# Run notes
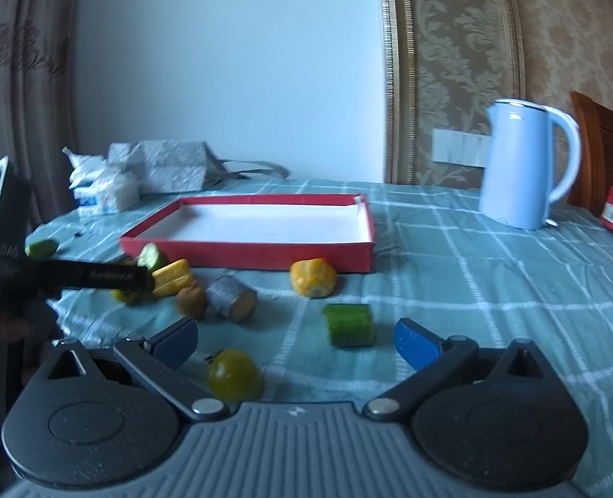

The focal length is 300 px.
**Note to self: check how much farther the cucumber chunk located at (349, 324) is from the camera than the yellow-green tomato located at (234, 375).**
48 millimeters behind.

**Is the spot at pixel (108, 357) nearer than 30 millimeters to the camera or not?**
No

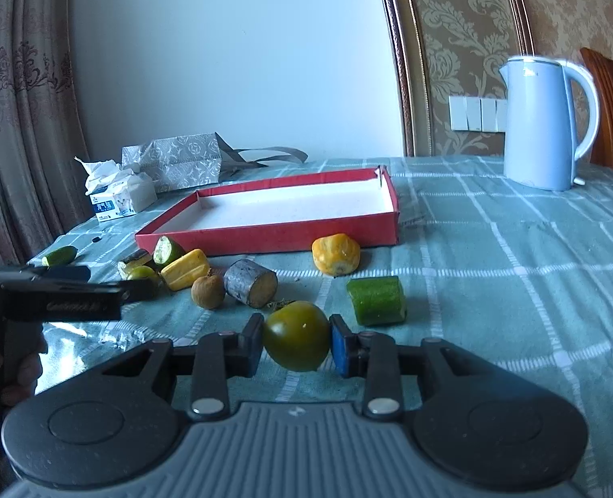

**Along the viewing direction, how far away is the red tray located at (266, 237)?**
Looks like 299 millimeters.

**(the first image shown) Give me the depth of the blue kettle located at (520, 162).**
Around 412 millimeters.

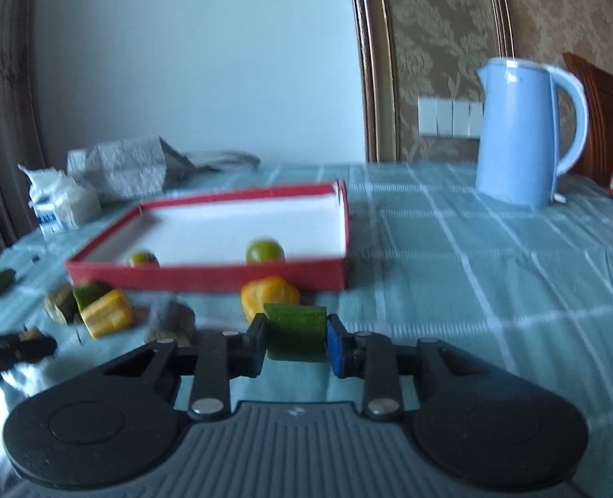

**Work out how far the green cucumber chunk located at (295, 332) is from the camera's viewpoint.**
123 millimeters.

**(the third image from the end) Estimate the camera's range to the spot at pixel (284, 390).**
179 millimeters from the camera.

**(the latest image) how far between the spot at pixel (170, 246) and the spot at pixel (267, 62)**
Roughly 578 millimeters in a straight line.

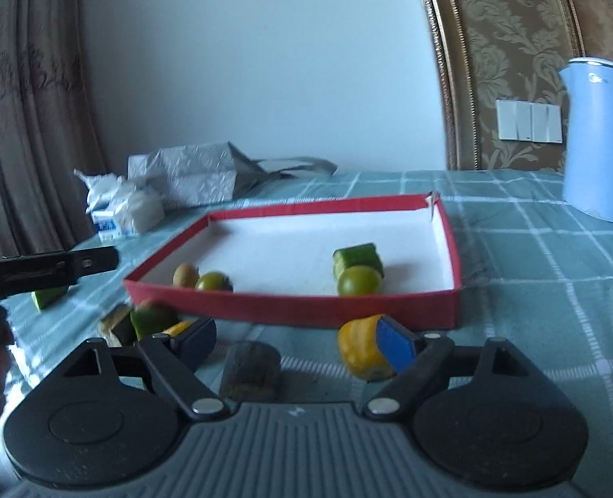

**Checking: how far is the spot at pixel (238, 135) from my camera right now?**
I'd say 808 millimeters.

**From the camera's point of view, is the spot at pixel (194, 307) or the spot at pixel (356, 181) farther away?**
The spot at pixel (356, 181) is further away.

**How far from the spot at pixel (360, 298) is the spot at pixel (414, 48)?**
About 649 millimeters, straight-line.

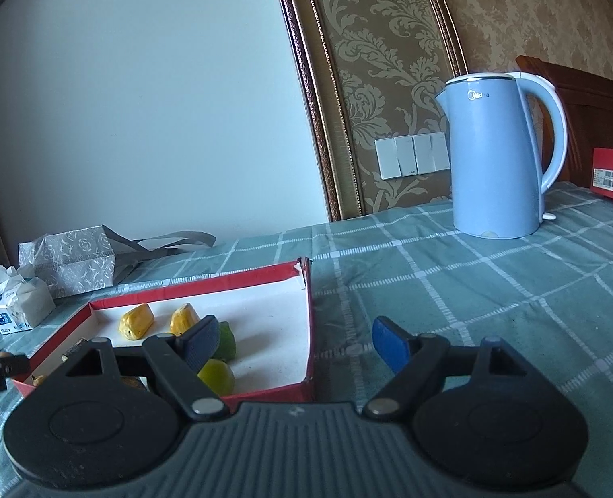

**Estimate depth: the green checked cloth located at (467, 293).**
258 millimeters from the camera.

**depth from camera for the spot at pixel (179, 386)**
Maybe 62 millimeters.

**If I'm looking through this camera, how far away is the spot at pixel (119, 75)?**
602 millimeters from the camera.

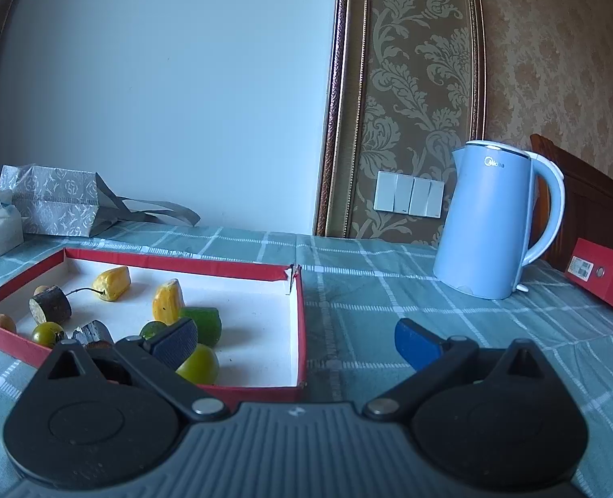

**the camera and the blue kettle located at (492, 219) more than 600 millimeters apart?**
No

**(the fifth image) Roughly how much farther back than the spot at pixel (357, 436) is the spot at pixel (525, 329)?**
About 137 millimeters.

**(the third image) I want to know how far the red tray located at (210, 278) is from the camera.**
I'd say 241 millimeters.

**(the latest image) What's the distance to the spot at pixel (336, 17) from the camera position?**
513 millimeters from the camera.

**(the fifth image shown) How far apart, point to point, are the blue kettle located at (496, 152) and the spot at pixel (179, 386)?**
Just about 421 millimeters.

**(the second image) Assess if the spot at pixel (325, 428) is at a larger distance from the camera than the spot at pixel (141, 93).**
No

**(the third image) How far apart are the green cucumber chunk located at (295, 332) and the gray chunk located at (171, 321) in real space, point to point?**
Around 105 millimeters.

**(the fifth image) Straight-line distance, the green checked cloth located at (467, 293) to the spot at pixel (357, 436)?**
Just about 256 millimeters.

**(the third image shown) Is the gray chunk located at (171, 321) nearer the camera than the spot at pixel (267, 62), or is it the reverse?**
the gray chunk located at (171, 321)

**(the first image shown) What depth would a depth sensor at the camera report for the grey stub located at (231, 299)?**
Somewhere near 232 millimeters.

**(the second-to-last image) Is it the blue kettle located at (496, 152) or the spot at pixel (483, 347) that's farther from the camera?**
I'd go with the blue kettle located at (496, 152).

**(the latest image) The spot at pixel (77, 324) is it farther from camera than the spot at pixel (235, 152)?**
No

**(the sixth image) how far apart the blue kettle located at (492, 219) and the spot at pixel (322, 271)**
About 263 millimeters.

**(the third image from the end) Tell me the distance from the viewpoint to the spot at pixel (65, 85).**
Roughly 777 millimeters from the viewpoint.

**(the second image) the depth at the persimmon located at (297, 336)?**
117 millimeters, roughly.

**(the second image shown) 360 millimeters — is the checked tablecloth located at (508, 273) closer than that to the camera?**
Yes

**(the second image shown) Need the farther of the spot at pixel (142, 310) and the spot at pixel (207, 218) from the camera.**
The spot at pixel (207, 218) is farther.

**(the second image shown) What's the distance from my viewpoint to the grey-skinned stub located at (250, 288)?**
About 217 millimeters.

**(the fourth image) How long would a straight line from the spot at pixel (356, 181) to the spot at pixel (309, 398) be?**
About 447 millimeters apart.

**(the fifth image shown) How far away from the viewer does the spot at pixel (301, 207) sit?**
Approximately 717 millimeters.

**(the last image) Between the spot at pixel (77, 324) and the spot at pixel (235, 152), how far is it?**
Around 554 millimeters.

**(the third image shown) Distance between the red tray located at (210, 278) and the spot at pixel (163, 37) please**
Around 821 millimeters, point to point.

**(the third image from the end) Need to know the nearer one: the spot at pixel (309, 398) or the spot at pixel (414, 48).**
Looks like the spot at pixel (309, 398).

